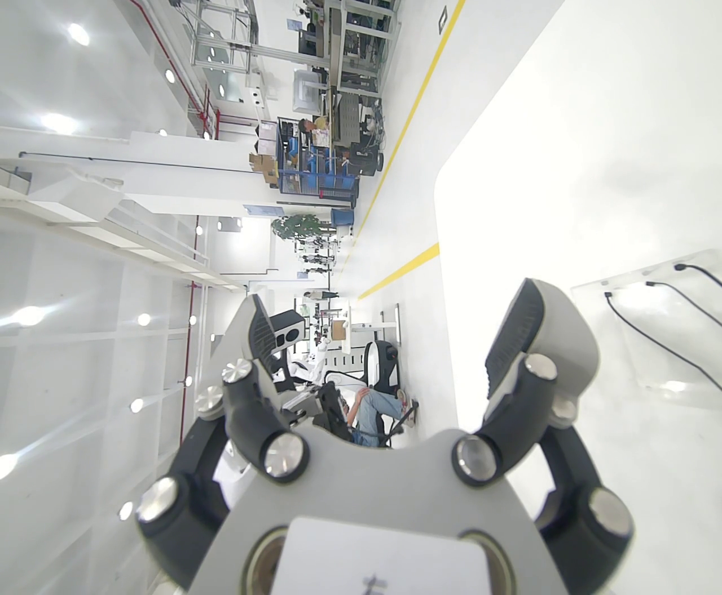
Operator: Give me the depth of pixel x=337, y=331. [centimetres]
Robot: About 302 cm
Operator: 470 cm — is pixel x=387, y=157 closer than that to the camera? (yes/no)
Robot: Yes
Operator: Find the real distance, not the image one, between pixel x=656, y=270 and pixel x=337, y=331. [centimetres]
Robot: About 299 cm
Operator: Looking at this photo, what's the depth of pixel x=656, y=270? [centimetres]
Robot: About 20 cm
